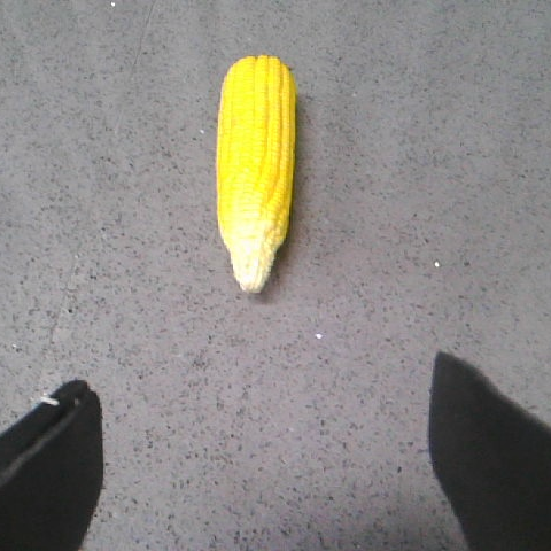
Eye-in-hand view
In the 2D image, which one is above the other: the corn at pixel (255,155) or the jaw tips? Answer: the corn at pixel (255,155)
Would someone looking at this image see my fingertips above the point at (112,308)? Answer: no
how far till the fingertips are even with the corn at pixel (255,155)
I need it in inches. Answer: 9.4
